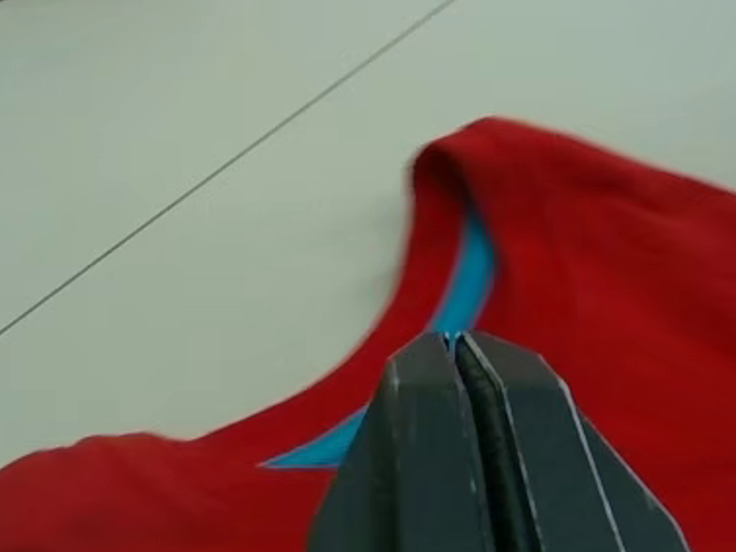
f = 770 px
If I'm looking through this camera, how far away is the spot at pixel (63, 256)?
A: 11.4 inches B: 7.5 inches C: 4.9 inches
A

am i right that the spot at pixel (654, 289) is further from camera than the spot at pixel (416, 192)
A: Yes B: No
B

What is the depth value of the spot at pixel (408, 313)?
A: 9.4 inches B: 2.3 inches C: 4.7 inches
A

